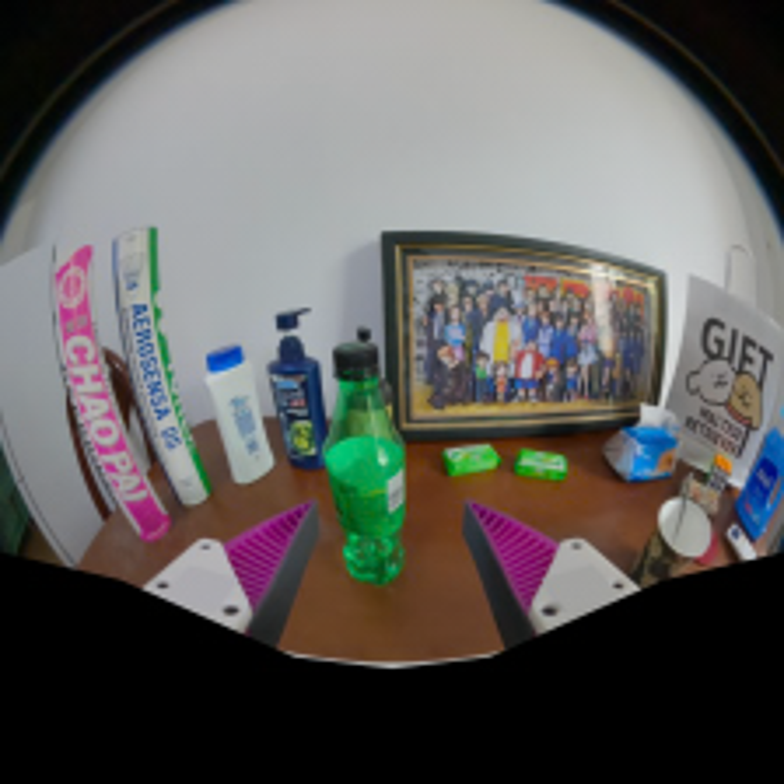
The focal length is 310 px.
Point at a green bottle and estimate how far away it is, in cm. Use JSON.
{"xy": [362, 449], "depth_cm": 21.3}
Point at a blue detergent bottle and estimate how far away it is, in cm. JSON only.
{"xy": [295, 379], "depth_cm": 40.1}
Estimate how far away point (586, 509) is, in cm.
34.4
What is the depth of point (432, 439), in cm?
52.4
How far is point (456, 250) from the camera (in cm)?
45.0
